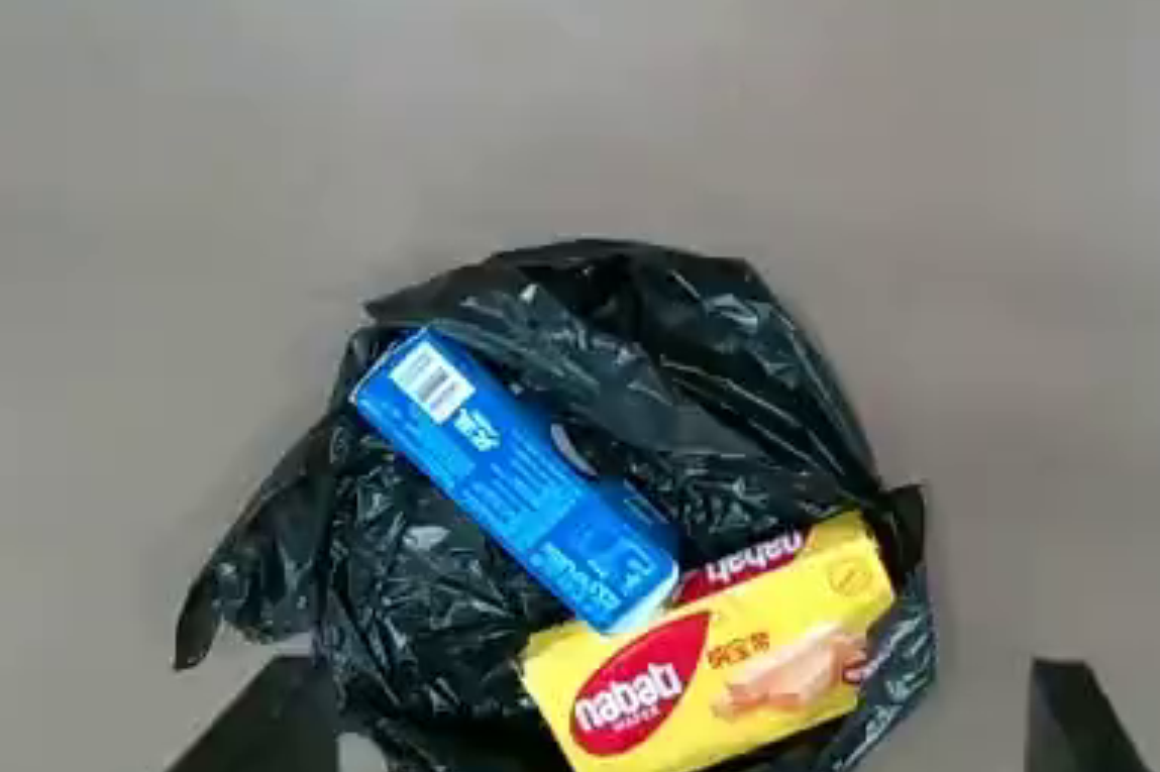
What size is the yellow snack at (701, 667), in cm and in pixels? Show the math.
Physical size ≈ 19.6 cm
Edges: (553, 727), (891, 592)
Size in pixels = √((891 − 553)² + (727 − 592)²) = 364 px
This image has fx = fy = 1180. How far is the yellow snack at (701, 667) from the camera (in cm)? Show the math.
Distance from the camera = focal length × physical size ÷ size in pixels = 1180 × 19.6 ÷ 364 = 63.5 cm
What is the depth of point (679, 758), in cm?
63.5
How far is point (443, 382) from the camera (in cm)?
56.8
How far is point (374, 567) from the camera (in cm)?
64.0
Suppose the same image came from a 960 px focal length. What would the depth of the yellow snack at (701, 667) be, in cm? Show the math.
Distance from the camera = focal length × physical size ÷ size in pixels = 960 × 19.6 ÷ 364 = 51.7 cm
